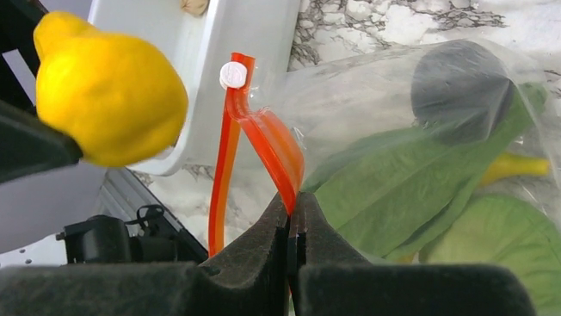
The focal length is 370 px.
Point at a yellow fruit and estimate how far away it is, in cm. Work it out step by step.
Pixel: (110, 91)
Opposite edges: (82, 151), (124, 34)
Apparent span = √((124 - 82)² + (151 - 34)²) = 124 px
Actual span ≈ 5.7 cm
Distance from the camera = focal length · actual span / apparent span = 370 · 5.7 / 124 = 17.0 cm
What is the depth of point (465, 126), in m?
0.290
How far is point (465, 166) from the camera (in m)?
0.281
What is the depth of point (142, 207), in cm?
62.9
